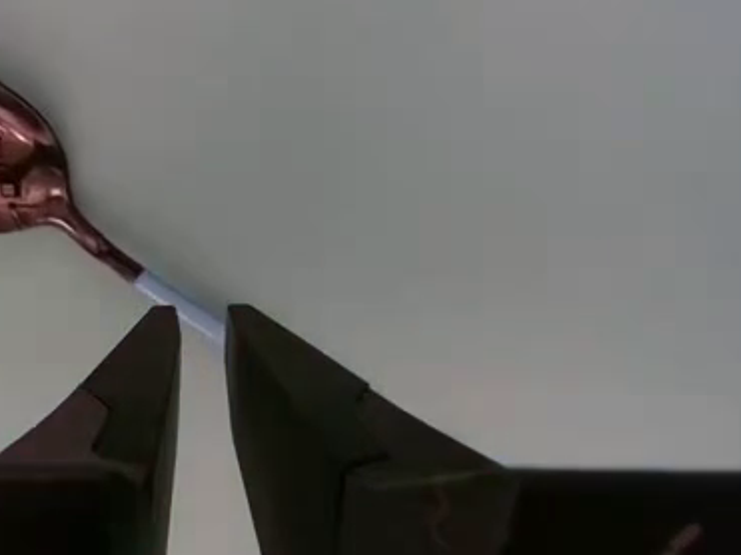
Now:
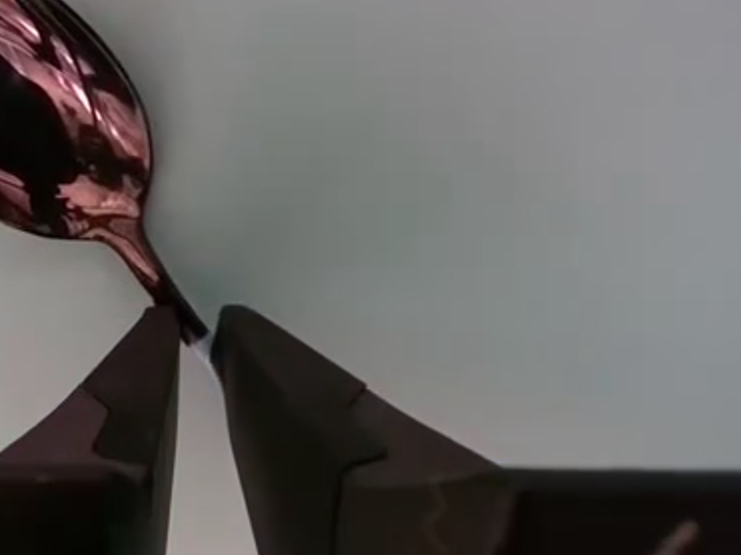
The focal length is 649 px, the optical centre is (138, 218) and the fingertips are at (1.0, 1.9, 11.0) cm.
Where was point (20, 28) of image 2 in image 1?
out of view
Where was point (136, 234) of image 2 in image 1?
[70, 212]
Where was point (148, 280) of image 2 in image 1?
[94, 248]
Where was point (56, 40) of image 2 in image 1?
out of view
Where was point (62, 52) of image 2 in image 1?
out of view
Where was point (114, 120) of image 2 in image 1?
[11, 123]
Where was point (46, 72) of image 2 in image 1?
out of view
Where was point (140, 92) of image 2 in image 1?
[24, 96]
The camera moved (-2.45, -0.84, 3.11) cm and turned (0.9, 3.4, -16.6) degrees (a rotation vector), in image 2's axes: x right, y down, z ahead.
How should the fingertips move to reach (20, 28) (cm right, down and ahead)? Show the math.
In image 1: out of view, so can't triangulate
Depth ≈ 10.7 cm
Right of the camera = (x − centre x) × depth ÷ focal length = (20 − 138) × 10.7 ÷ 649 = -1.9 cm
Down from the camera = (y − centre y) × depth ÷ focal length = (28 − 218) × 10.7 ÷ 649 = -3.1 cm
From the fingertips = (right, down, depth) − fingertips = (-1.9, -3.1, 10.7) − (1.0, 1.9, 11.0) = (-2.9, -5.0, -0.3) cm
Would closing now pinch that exact spot? no
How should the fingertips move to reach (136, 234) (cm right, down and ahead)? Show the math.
In image 1: (70, 212)
Lens distortion: small
Corrected for the turn = (70, 212) rotated by (-0.9, -3.4, 16.6) degrees = (34, 197)
Shift in x = 34 − 136 = -102 px
Pixels from centre = 34 − 138 = -104 px
Depth = (focal length × move right − pixels from centre × move ahead) ÷ shift = (649 × (-2.45) − (-104) × 3.11) ÷ (-102) = (-1590.05 − (-323.44)) ÷ (-102) = -1266.61 ÷ (-102) = 12.4 cm
Right of the camera = (x − centre x) × depth ÷ focal length = (136 − 138) × 12.4 ÷ 649 = 0.0 cm
Down from the camera = (y − centre y) × depth ÷ focal length = (234 − 218) × 12.4 ÷ 649 = 0.3 cm
From the fingertips = (right, down, depth) − fingertips = (0.0, 0.3, 12.4) − (1.0, 1.9, 11.0) = (-1.0, -1.6, 1.4) cm
Would closing now pinch that exact spot? no
